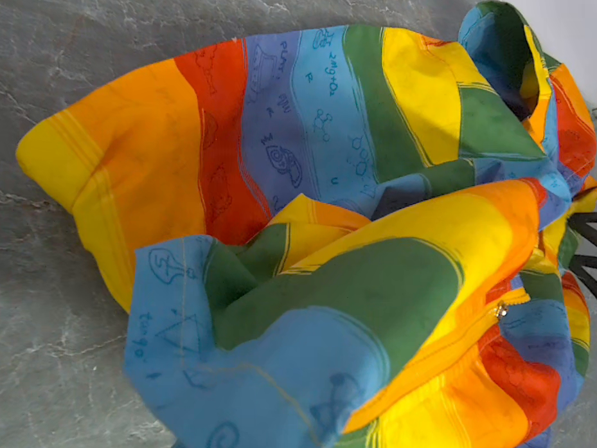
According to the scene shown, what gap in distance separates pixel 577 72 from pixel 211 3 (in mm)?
678

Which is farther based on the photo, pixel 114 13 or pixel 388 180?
pixel 388 180

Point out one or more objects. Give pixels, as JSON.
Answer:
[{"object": "slider", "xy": [502, 310]}]

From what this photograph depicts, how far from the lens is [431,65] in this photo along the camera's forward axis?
0.294 m

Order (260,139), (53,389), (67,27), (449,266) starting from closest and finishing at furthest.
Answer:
(449,266) → (53,389) → (67,27) → (260,139)

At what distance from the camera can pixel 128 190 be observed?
19.7 cm

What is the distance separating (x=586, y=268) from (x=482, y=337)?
0.746 feet

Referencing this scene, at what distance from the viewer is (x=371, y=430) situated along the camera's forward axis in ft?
0.835

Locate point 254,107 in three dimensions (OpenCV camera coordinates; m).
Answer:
(-0.028, -0.065, 0.259)

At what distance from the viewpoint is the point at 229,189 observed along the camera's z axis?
0.794ft

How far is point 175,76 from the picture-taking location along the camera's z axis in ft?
0.714

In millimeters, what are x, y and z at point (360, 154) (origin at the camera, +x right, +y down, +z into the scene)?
(38, -40, 277)

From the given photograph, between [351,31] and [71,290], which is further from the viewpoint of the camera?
[351,31]

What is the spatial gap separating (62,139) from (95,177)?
20 mm

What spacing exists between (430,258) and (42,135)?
16.1 cm

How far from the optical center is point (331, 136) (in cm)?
27.4

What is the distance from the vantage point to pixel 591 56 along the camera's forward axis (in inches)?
27.37

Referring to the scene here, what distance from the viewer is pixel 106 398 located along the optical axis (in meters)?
0.199
